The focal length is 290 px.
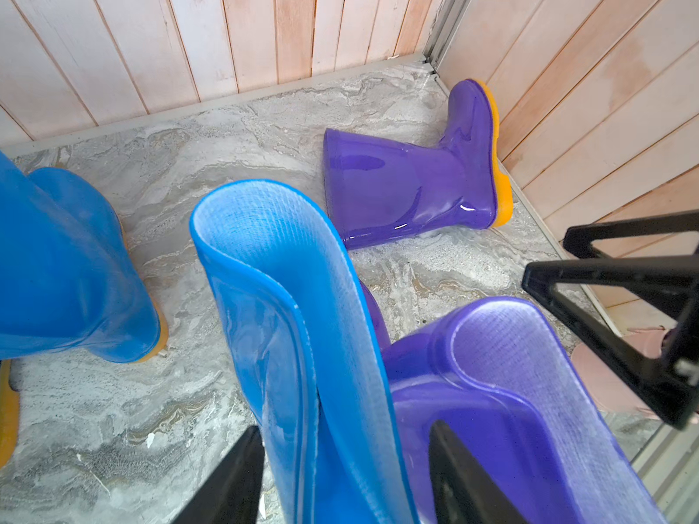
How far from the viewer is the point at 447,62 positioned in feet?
2.04

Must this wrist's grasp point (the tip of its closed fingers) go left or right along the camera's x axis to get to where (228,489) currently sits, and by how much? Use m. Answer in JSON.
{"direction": "left", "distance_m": 0.027}

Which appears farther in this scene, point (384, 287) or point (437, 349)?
point (384, 287)

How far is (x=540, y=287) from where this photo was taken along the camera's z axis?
162 mm

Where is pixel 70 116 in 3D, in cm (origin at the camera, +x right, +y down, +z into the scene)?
(-37.0, -18.2, 39.0)

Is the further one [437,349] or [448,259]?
[448,259]

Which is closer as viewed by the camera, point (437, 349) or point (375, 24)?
point (437, 349)

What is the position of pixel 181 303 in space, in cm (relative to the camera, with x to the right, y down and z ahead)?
(-19.9, 4.7, 34.5)

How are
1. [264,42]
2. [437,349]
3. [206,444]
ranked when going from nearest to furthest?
[437,349] → [206,444] → [264,42]

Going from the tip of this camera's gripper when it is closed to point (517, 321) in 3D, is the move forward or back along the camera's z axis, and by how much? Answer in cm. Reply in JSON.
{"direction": "forward", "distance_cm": 3.1}

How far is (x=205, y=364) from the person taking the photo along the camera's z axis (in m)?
0.33

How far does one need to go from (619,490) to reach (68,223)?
0.33 m

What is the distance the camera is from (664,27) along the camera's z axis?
372mm

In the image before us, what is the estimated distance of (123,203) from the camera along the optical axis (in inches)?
14.49

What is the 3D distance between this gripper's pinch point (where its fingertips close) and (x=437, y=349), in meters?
0.05

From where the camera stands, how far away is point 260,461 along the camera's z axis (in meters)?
0.09

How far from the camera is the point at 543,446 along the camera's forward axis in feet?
0.39

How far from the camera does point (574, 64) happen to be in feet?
1.50

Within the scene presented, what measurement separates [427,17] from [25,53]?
0.60 meters

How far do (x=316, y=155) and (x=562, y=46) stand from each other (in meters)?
0.41

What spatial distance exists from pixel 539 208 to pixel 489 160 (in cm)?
21.4

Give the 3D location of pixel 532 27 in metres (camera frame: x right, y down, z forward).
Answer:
(0.294, -0.353, 0.482)

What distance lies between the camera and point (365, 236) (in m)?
0.40

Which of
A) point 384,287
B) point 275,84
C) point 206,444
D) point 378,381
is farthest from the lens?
point 275,84

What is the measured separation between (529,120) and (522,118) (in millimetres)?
14

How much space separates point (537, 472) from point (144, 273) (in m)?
0.40

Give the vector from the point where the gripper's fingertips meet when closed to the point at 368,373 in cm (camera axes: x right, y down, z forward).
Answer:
(0.7, -1.6, 0.8)
